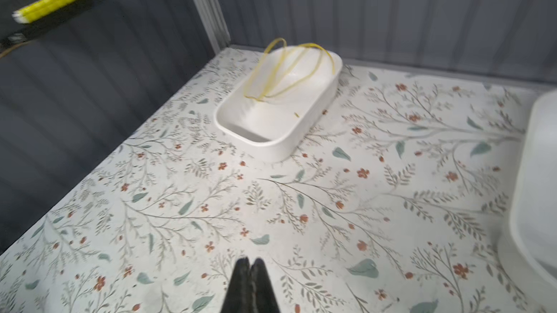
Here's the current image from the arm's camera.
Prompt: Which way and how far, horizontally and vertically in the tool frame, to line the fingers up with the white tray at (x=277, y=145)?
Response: Right 4.3 centimetres and down 8.9 centimetres.

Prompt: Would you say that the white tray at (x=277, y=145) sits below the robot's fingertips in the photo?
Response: No.

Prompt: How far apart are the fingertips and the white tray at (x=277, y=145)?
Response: 27.5 centimetres.

